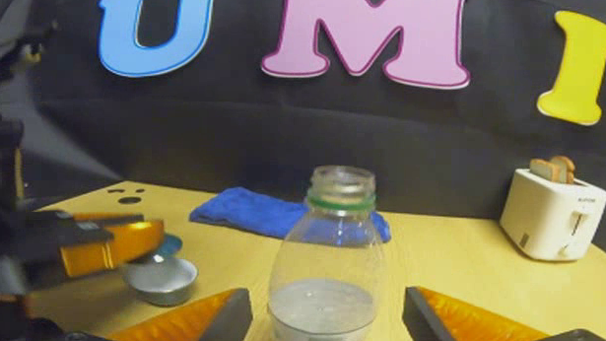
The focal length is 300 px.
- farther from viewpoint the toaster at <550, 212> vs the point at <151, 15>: The point at <151, 15>.
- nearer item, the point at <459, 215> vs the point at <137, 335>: The point at <137, 335>.
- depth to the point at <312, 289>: 14.7 centimetres.
